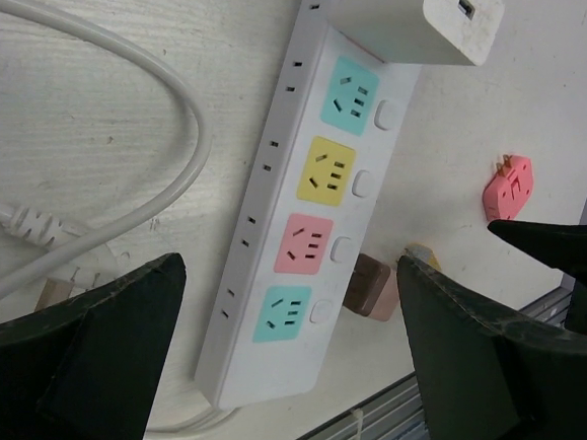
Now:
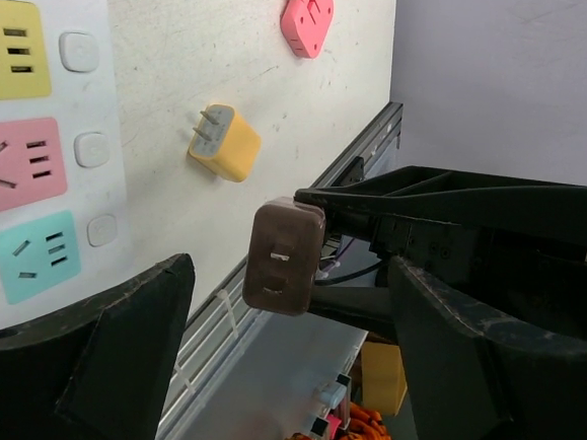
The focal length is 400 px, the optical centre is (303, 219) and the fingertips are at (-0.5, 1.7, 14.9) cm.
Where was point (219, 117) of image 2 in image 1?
[418, 254]
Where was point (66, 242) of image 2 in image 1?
[299, 310]
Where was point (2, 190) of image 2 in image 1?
[287, 258]
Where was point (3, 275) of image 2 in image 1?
[259, 317]
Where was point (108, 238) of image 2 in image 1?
[322, 320]
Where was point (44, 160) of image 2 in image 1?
[315, 247]
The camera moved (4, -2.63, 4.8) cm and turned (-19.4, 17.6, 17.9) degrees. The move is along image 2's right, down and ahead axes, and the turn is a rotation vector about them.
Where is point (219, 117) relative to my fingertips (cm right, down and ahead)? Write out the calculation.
Same point in image 1: (418, 254)
Lens distortion: small
Corrected for the turn = (418, 254) rotated by (19.4, -17.6, -17.9) degrees = (279, 100)
Disparity in x = 279 - 219 = 60 px
Pixels from centre = 279 - 303 = -24 px
Depth = (focal length * move right - pixels from centre * move ahead) / disparity = (400 * 4 - (-24) * 4.8) / 60 = (1600 - (-115.2)) / 60 = 1715.2 / 60 = 28.6 cm
Right of the camera = (x - centre x) * depth / focal length = (219 - 303) * 28.6 / 400 = -6.0 cm
Down from the camera = (y - centre y) * depth / focal length = (117 - 219) * 28.6 / 400 = -7.3 cm
From the fingertips = (right, down, depth) - fingertips = (-6.0, -7.3, 28.6) - (-0.5, 1.7, 14.9) = (-5.5, -9.0, 13.7) cm
Between the fingers? no
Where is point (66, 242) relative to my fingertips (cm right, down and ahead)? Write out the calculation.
Same point in image 1: (299, 310)
Lens distortion: small
Corrected for the turn = (299, 310) rotated by (19.4, -17.6, -17.9) degrees = (182, 191)
Disparity in x = 182 - 66 = 116 px
Pixels from centre = 182 - 303 = -121 px
Depth = (focal length * move right - pixels from centre * move ahead) / disparity = (400 * 4 - (-121) * 4.8) / 116 = (1600 - (-580.8)) / 116 = 2180.8 / 116 = 18.8 cm
Right of the camera ≈ -11.3 cm
Down from the camera ≈ 1.1 cm
From the fingertips = (right, down, depth) - fingertips = (-11.3, 1.1, 18.8) - (-0.5, 1.7, 14.9) = (-10.8, -0.6, 3.9) cm
Between the fingers? no
